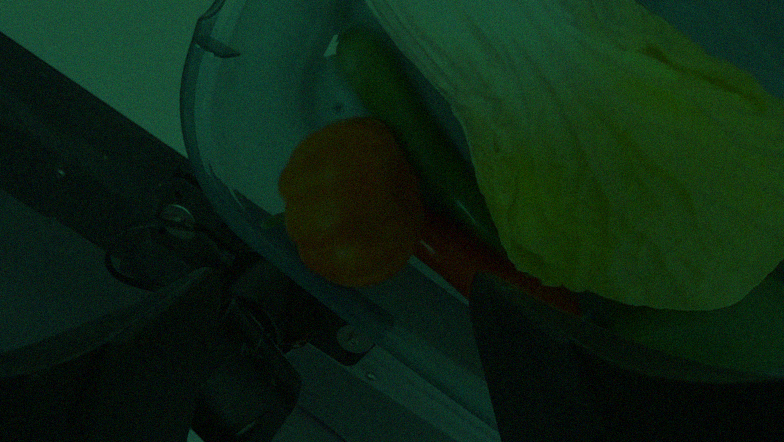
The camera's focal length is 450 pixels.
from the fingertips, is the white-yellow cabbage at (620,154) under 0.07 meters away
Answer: no
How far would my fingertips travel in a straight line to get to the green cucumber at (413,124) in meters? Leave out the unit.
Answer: 0.126
